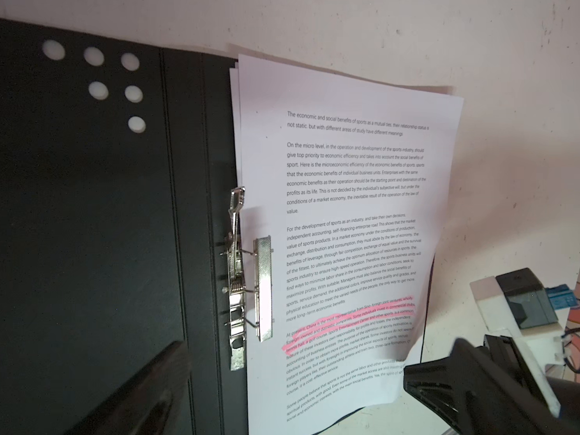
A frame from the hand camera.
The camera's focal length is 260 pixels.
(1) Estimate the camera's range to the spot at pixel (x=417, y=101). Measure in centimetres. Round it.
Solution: 22
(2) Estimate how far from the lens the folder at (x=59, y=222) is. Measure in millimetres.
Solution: 147
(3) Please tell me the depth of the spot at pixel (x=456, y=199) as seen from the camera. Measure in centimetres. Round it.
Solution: 28
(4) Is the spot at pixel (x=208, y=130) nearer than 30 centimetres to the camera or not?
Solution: Yes.
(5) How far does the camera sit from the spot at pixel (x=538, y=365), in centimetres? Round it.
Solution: 20
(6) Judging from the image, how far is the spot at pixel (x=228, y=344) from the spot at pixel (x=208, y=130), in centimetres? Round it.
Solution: 14
